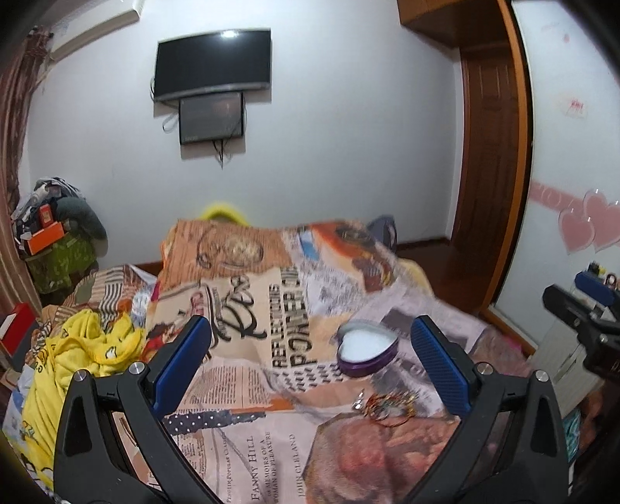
Q: Along the viewing direction, how far away is pixel (317, 114)? Answer in centimetres. Reply in plain English.
A: Estimated at 140.1 cm.
Q: Along the viewing direction, how far away is pixel (146, 354)? Answer in centimetres. Reply in plain English.
A: Estimated at 39.4 cm.
Q: Along the viewing direction, how far away is pixel (425, 353)? Answer in centimetres. Reply in plain English.
A: Estimated at 9.0 cm.
Q: Along the viewing direction, how far away is pixel (159, 130)? Answer in centimetres. Reply in plain English.
A: Estimated at 113.3 cm.
Q: Along the viewing direction, how far away is pixel (324, 83)? Answer in centimetres. Reply in plain English.
A: Estimated at 131.7 cm.
Q: Along the viewing direction, how far away is pixel (181, 149)? Answer in centimetres. Reply in plain English.
A: Estimated at 123.7 cm.
Q: Report the depth value at pixel (156, 287). Answer in centimetres. Reply in plain English.
A: I'd estimate 61.0 cm.
Q: Estimate the true distance between pixel (324, 83) and pixel (317, 114). Answer in centimetres. Reply in plain English.
A: About 24.3 cm apart.
